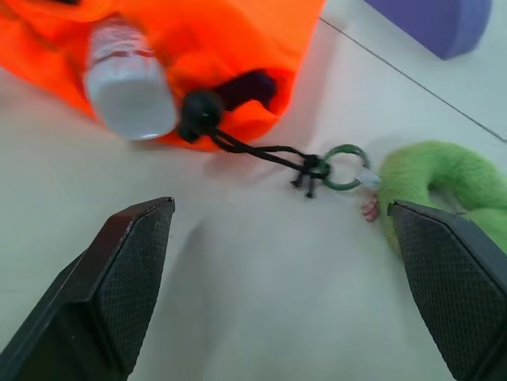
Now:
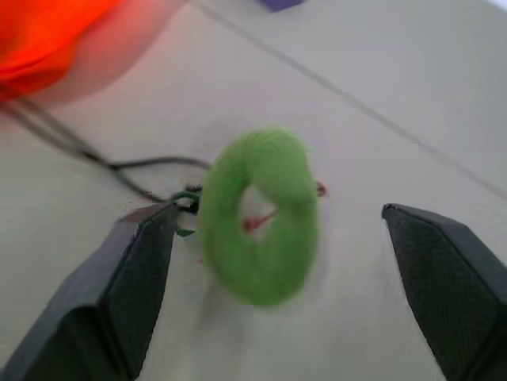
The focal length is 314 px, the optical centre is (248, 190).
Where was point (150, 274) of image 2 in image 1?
on the gripper
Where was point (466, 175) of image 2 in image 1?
out of view
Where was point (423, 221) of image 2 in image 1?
on the gripper
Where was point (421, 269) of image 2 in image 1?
on the gripper
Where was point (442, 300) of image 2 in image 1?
on the gripper
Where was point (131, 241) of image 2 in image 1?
on the gripper
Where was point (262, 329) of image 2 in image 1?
out of view
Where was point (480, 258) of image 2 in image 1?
on the gripper
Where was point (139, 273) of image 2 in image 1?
on the gripper
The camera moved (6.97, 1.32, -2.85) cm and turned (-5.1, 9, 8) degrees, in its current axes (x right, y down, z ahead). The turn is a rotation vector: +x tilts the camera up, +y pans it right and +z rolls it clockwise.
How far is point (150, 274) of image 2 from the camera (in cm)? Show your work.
In image 1: it moves with the camera, so can't triangulate
Depth by eye ≈ 7.7 cm
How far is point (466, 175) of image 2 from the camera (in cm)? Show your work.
In image 1: out of view, so can't triangulate
Depth by eye ≈ 23.4 cm
